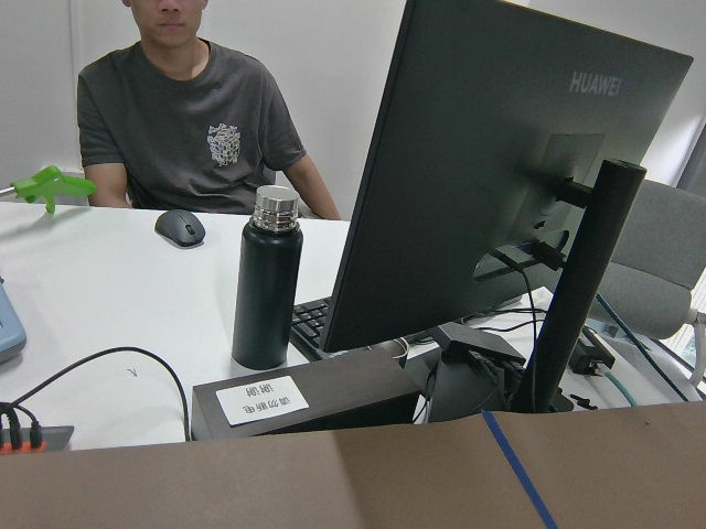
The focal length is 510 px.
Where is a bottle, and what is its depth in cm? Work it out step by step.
Location: (270, 247)
Opposite edges: (240, 273), (295, 281)
Span in pixels = √((295 − 240)² + (281 − 273)²) = 56 px
Actual span ≈ 6.5 cm
Depth = focal length × actual span / span in pixels = 510 × 6.5 / 56 = 59.2 cm
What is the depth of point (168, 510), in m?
0.343
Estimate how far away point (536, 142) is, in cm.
48.7
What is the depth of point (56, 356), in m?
0.600
